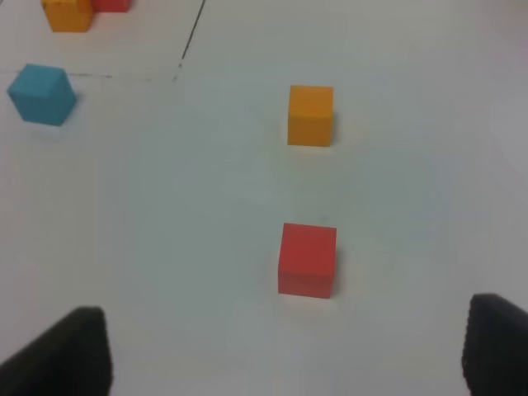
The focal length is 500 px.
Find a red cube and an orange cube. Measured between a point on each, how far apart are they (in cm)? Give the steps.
Red cube: pixel (307, 260), depth ≈ 33.2 cm
Orange cube: pixel (310, 117), depth ≈ 41.0 cm
Gap in the image plane ≈ 10.9 cm
Depth gap = 41.0 - 33.2 = 7.8 cm
Total distance = √(gap in the image plane² + depth gap²) = √(10.9² + 7.8²) = 13.4 cm
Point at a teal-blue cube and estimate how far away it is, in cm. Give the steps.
Pixel: (41, 92)
Opposite edges: (37, 122), (46, 66)
Apparent span = √((46 - 37)² + (122 - 66)²) = 57 px
Actual span ≈ 5.0 cm
Depth = focal length × actual span / apparent span = 500 × 5.0 / 57 = 43.9 cm
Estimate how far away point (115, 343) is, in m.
0.334
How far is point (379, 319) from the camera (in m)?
0.342
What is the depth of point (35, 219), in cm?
39.4
